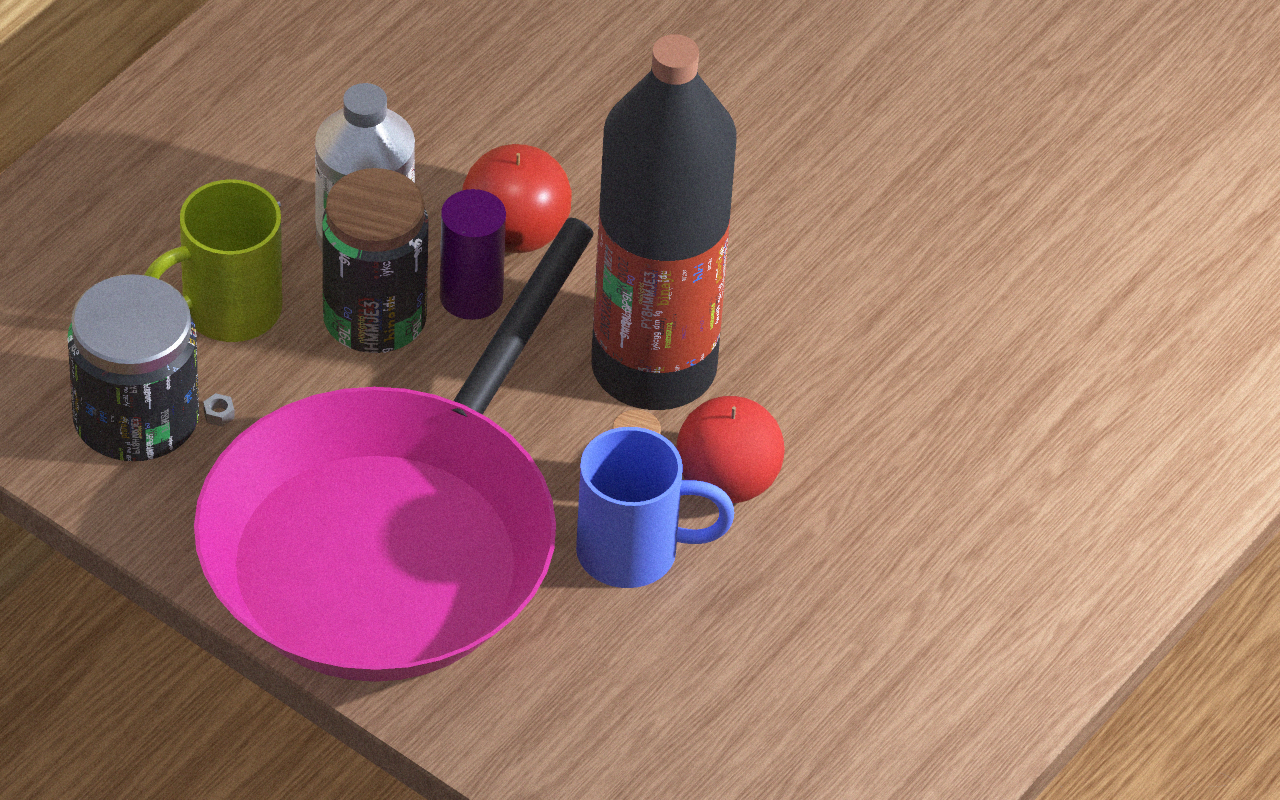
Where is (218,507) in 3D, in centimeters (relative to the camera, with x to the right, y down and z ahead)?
(-28.2, 7.2, 344.8)

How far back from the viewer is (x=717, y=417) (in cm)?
347.0

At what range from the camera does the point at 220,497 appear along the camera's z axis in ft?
11.327

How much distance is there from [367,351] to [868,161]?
1.332 ft

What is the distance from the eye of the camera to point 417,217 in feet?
11.487

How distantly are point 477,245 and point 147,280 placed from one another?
0.762 feet

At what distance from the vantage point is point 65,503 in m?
3.484

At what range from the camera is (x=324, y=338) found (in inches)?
141.25

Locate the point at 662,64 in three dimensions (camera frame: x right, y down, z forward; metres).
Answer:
(0.015, -0.217, 3.341)

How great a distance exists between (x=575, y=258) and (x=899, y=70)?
0.350 meters

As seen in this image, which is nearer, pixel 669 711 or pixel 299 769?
pixel 669 711

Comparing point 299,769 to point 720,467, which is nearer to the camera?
point 720,467

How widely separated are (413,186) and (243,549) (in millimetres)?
276

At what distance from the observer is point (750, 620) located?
11.301ft

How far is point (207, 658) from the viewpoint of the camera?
4.285 m

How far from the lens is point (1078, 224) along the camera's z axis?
145.15 inches

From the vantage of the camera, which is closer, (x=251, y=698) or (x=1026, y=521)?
(x=1026, y=521)
